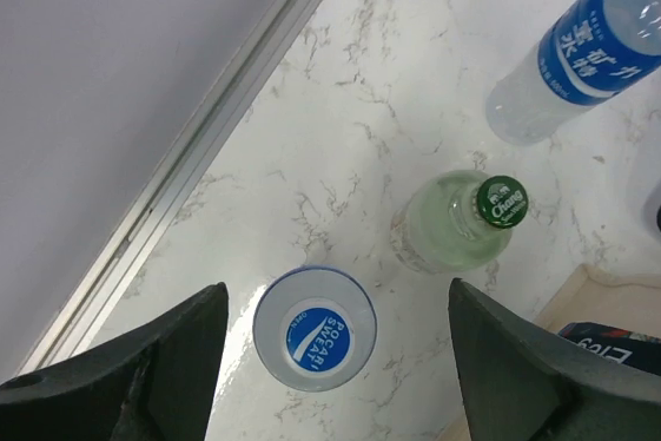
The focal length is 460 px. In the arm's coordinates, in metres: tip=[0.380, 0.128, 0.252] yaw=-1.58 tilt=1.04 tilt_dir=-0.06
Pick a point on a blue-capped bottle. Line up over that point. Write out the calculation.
Blue-capped bottle: pixel (635, 18)
Where the gripper would land: (332, 298)
Offset right in the image ≈ 0.167 m
Offset up in the image ≈ 0.151 m
Image right, in the arm's axes = (cos(yaw), sin(yaw)) = (cos(-1.58), sin(-1.58)) = (-0.009, -1.000)
Image up, in the arm's axes = (-sin(yaw), cos(yaw)) = (1.000, -0.009)
Move = offset right * image right + offset up * image up = 0.167 * (-0.009, -1.000) + 0.151 * (1.000, -0.009) = (0.149, -0.168) m
Target = tip + move = (0.380, 0.128) + (0.149, -0.168) = (0.529, -0.040) m
Distance to move = sqrt(0.149^2 + (-0.168)^2) = 0.225 m
Lined up before moving (within 0.02 m)? 0.225 >= 0.02, so no
